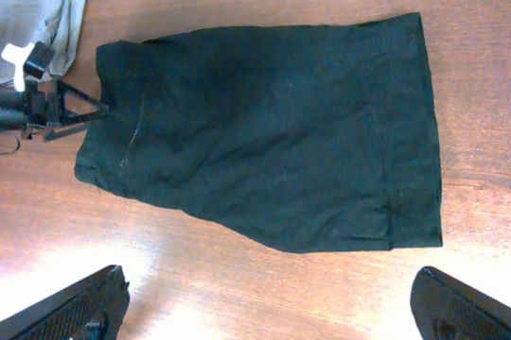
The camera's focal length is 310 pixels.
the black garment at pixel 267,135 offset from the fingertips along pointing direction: 34.5 cm
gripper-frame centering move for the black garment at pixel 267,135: left 0.6 cm, then down 6.7 cm
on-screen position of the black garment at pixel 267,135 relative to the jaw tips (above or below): above
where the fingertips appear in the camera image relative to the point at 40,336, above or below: above
